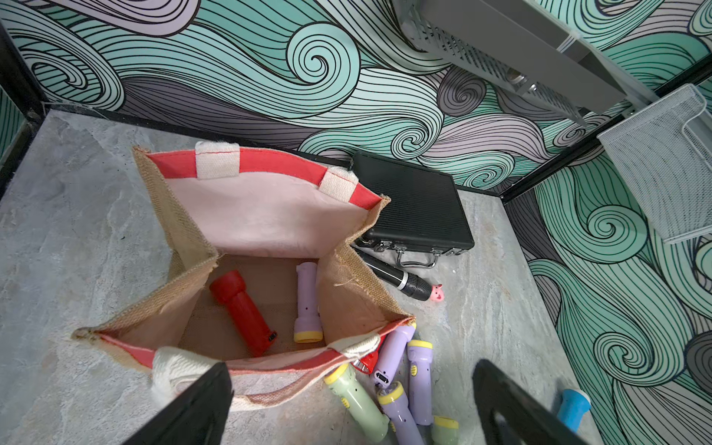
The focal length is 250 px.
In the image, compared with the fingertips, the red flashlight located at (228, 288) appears higher.
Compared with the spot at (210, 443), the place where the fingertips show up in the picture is higher.
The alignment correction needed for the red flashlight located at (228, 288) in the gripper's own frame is 18.0 cm to the left and 15.2 cm down.
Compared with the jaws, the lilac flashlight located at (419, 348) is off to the right.
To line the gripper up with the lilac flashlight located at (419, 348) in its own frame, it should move 12.4 cm to the right and 30.2 cm down.
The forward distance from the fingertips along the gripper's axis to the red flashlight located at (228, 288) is 22.6 cm.
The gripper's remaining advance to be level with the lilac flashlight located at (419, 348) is 25.0 cm.
